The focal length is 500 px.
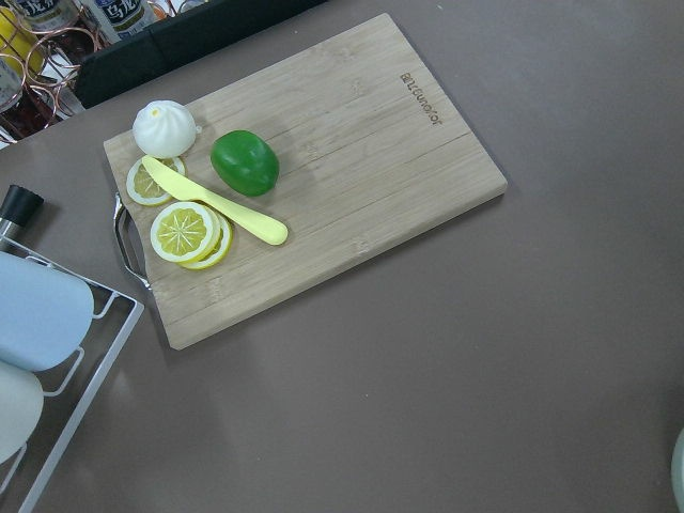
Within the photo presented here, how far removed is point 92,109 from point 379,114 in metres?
0.316

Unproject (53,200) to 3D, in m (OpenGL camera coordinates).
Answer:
(-0.294, 0.060, -0.507)

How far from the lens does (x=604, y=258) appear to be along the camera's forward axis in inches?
16.78

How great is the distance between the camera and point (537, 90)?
493mm

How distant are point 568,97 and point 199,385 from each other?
1.437ft

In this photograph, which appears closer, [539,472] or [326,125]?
[539,472]

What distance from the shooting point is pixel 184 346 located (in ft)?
1.401

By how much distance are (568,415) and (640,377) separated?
0.066m

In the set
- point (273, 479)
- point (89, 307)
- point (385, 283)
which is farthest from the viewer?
point (385, 283)

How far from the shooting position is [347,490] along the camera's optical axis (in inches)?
15.08

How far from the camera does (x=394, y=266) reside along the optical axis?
44.4 cm

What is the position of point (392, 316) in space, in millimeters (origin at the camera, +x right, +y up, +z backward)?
(43, -49, -428)

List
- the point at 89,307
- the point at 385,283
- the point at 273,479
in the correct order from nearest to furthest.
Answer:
1. the point at 89,307
2. the point at 273,479
3. the point at 385,283

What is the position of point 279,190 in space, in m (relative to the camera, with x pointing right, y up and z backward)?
(-0.059, 0.064, -0.467)

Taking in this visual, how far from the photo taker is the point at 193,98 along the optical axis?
0.534 m

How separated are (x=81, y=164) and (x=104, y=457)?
0.295 m

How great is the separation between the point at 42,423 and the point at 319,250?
279 millimetres

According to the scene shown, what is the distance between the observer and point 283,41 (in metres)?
0.549

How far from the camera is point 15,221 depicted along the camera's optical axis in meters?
0.480

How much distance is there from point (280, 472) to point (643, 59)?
51.7cm

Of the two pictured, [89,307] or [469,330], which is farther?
[469,330]

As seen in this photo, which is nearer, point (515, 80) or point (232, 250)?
point (232, 250)

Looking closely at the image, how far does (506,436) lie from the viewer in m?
0.385
